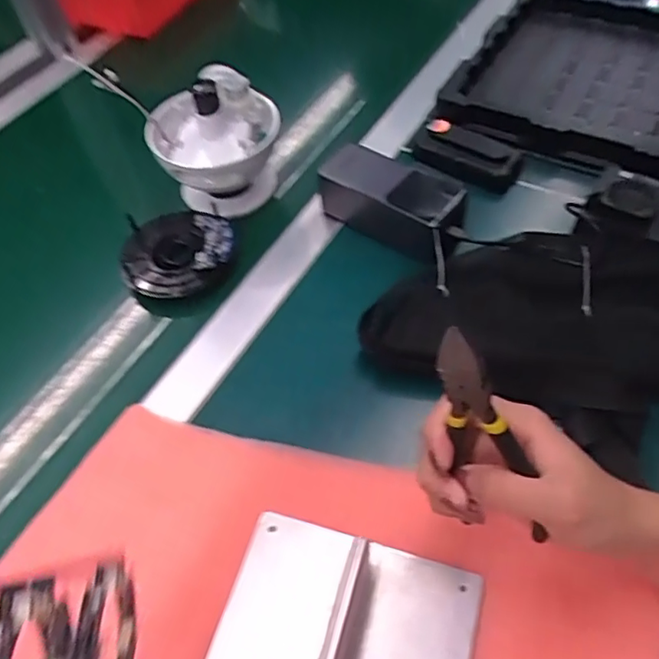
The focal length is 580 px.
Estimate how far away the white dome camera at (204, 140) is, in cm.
55.2
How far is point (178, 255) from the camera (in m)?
0.52
